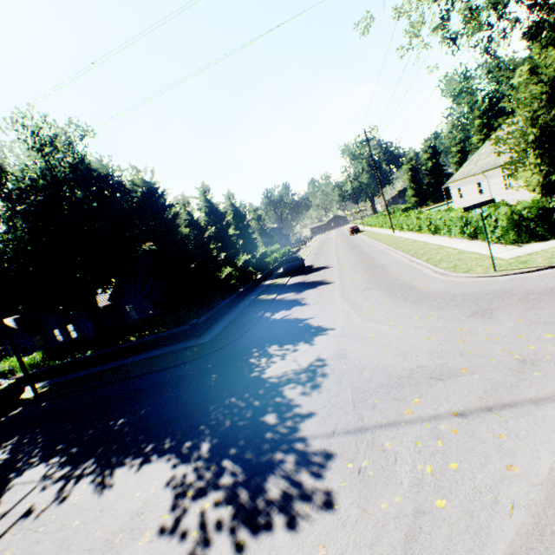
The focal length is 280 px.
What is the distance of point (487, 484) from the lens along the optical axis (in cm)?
334

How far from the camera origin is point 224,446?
568cm

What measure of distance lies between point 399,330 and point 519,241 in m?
8.31

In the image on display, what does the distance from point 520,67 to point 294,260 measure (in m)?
21.0

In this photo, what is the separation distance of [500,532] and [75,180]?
66.7 feet

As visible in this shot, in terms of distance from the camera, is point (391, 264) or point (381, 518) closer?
point (381, 518)

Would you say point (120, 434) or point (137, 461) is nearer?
point (137, 461)

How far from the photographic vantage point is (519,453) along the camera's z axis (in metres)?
3.56

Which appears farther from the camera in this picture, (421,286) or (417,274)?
(417,274)

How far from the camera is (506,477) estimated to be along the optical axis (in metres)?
3.35

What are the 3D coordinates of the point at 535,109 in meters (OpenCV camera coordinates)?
(7.55, -4.91, 8.12)

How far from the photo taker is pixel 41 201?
43.1 feet

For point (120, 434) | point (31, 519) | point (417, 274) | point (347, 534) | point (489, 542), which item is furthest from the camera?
point (417, 274)

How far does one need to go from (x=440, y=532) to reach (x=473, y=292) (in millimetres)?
7655

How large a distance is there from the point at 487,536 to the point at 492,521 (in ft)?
0.60

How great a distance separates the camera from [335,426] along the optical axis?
5.17 meters

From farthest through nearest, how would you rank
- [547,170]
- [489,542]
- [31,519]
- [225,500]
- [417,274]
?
[417,274] > [547,170] > [31,519] > [225,500] > [489,542]

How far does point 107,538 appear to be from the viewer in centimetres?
443

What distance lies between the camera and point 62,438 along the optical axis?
8680 mm

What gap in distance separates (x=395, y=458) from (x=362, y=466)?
0.49m

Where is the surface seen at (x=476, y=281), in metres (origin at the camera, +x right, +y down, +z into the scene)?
(6.93, 0.14, 9.66)

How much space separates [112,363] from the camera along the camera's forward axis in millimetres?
15977

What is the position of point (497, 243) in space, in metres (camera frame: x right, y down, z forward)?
(10.45, -1.63, 13.20)
